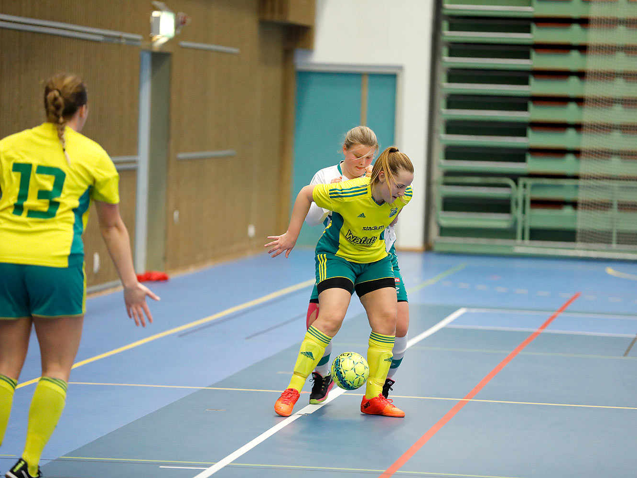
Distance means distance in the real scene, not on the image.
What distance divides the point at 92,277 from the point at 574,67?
1237 cm

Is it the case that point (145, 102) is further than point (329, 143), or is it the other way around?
point (329, 143)

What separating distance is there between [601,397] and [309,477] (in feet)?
12.4

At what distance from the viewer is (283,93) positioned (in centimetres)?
2977

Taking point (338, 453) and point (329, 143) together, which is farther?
point (329, 143)

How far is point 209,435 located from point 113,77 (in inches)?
408

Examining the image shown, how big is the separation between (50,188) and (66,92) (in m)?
0.38

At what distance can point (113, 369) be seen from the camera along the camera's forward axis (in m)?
12.4

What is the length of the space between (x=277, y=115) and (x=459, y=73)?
313 cm

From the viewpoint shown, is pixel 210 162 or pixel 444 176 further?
pixel 444 176

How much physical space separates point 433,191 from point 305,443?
2140cm

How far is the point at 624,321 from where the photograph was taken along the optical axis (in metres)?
17.4

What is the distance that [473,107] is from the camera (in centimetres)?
3004

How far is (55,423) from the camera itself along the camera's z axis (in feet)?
23.2

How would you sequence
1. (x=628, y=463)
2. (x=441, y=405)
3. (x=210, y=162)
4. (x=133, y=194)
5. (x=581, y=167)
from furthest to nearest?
(x=581, y=167) → (x=210, y=162) → (x=133, y=194) → (x=441, y=405) → (x=628, y=463)

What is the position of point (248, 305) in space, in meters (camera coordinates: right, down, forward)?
(-0.71, 0.67, 18.31)

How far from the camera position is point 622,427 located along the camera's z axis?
32.3 feet

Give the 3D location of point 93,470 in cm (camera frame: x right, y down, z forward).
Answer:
(-100, 103, 803)

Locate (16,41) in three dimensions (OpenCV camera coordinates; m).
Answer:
(-2.59, -1.69, 15.52)

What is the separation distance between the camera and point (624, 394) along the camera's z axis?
11.4 meters

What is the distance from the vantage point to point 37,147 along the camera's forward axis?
6.93 meters

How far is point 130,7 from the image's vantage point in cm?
1962

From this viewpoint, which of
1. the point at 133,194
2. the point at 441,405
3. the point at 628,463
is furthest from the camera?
the point at 133,194
